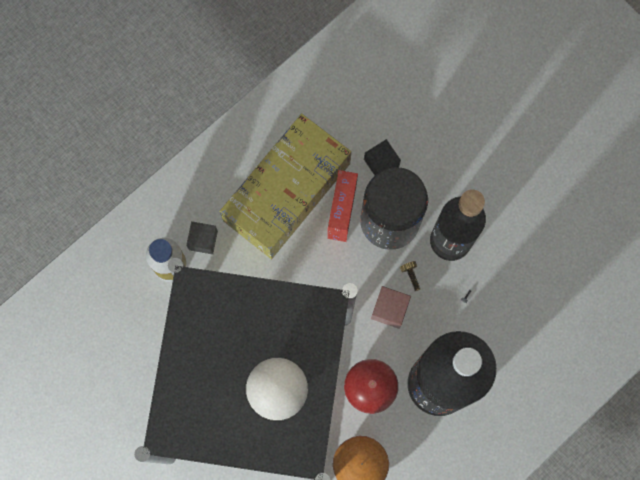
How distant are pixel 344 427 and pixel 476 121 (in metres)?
0.480

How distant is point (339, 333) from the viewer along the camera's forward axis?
4.376 feet

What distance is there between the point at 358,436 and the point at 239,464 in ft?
0.823

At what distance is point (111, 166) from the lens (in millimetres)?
2477

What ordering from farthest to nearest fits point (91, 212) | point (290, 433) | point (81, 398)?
point (91, 212), point (81, 398), point (290, 433)

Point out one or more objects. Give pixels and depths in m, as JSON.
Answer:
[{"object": "ball", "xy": [277, 388], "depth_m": 1.251}, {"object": "bottle", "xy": [452, 374], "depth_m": 1.289}]

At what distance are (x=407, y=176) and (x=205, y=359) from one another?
364mm

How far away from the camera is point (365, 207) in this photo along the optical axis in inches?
58.45

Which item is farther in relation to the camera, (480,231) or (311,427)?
(480,231)

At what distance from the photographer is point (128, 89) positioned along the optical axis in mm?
2514

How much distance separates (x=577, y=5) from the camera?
168.2 cm

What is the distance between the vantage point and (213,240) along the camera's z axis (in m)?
1.579

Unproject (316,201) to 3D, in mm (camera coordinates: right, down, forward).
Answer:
(-5, -54, 1595)

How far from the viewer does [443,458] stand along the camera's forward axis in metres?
1.545

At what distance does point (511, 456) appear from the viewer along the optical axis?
1.546 meters

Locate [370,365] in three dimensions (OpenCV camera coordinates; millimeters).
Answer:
(67, 168, 1511)

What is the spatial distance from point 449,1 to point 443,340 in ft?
1.939

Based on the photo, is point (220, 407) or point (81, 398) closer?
point (220, 407)
